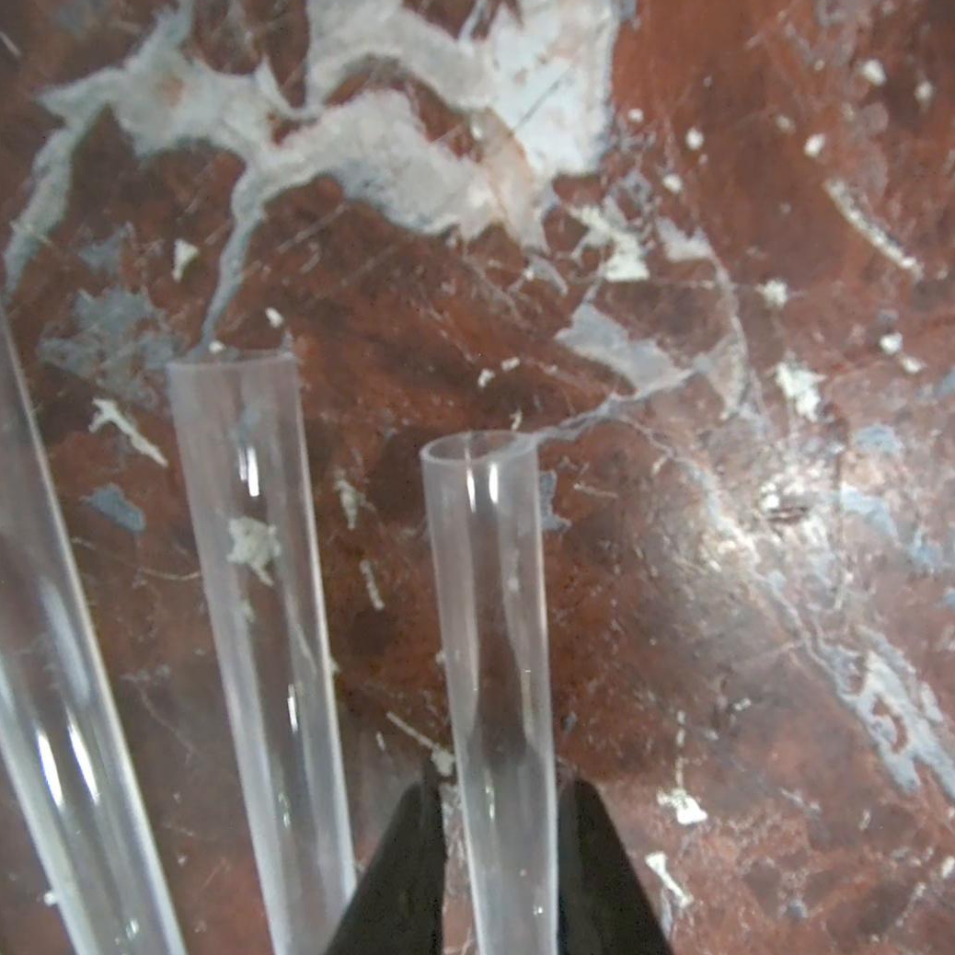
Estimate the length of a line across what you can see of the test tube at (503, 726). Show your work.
Actual size ~ 1.6 cm
Opposite edges: (454, 731), (550, 723)
Size in pixels = sqrt((550 - 454)**2 + (731 - 723)**2) = 96 px
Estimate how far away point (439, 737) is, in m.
0.10
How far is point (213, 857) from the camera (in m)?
0.11
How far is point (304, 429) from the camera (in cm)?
8.9
